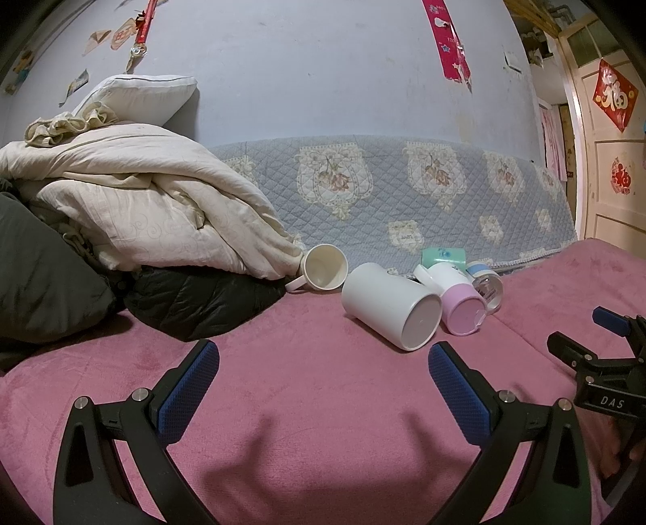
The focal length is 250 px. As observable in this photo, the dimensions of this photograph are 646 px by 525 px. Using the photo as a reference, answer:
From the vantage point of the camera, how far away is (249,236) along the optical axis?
0.371 m

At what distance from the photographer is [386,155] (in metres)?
0.599

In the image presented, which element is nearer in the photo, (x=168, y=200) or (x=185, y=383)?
(x=185, y=383)

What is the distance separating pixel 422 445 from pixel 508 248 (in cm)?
69.5

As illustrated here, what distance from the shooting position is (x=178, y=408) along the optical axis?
0.067 m

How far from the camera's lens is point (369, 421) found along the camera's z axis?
169 mm

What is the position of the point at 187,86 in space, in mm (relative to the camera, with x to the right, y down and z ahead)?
(-397, -538, 503)

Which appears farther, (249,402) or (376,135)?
(376,135)

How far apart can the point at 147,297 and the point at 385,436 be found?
0.320 m

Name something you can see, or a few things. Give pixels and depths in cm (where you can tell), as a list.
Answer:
- blue band (487,283)
- door (614,162)
- small cream cup (323,267): 45.5 cm
- white mug (392,305): 26.1 cm
- white-and-pink mug (458,301): 28.1 cm

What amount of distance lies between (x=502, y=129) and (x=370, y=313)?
0.943 metres

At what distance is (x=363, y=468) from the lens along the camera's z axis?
125 mm

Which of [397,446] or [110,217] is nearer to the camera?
[397,446]

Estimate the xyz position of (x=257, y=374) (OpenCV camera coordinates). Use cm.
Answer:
(-6.5, 10.6, 22.9)

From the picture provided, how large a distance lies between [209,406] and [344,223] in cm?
50.7

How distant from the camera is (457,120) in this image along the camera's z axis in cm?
64.9

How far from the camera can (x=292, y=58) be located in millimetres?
572

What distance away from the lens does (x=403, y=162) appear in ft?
1.969
